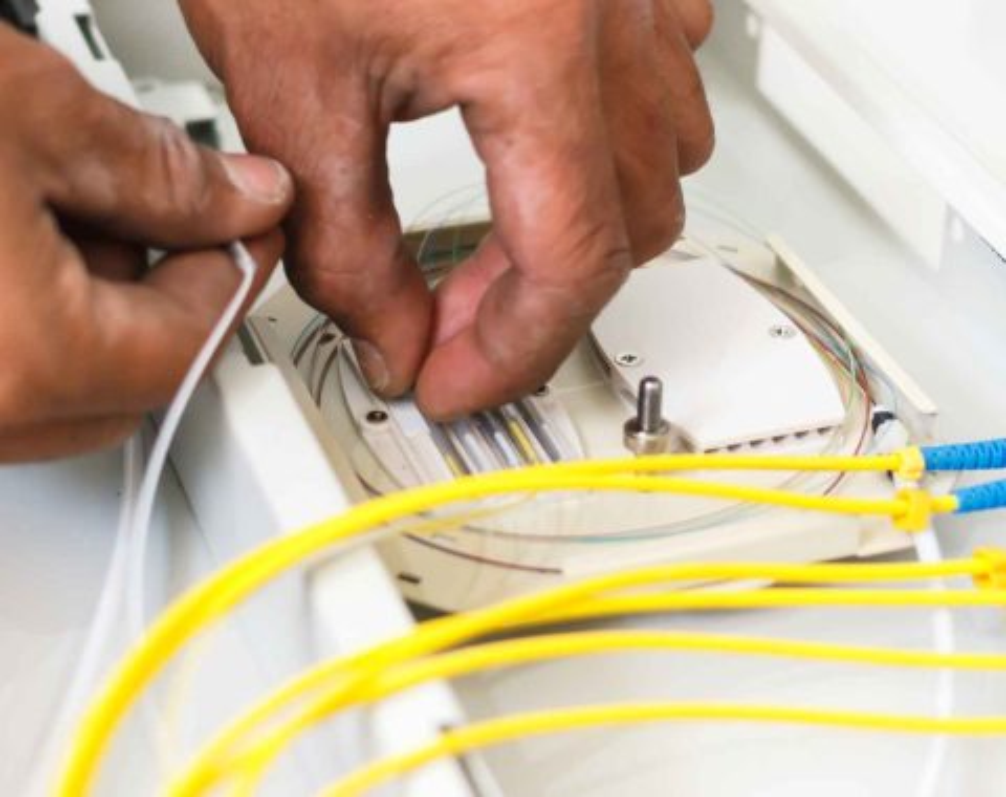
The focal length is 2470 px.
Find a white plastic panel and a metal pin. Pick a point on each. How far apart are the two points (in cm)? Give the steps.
White plastic panel: pixel (717, 355), depth: about 57.7 cm
Metal pin: pixel (648, 420), depth: about 54.7 cm
Gap across the image: about 2.3 cm
Depth gap = 57.7 - 54.7 = 3.0 cm
Straight-line distance = sqrt(gap across the image^2 + depth gap^2) = sqrt(2.3^2 + 3.0^2) = 3.8 cm
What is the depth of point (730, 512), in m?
0.53
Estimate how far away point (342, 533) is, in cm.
46.5
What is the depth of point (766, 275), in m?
0.62
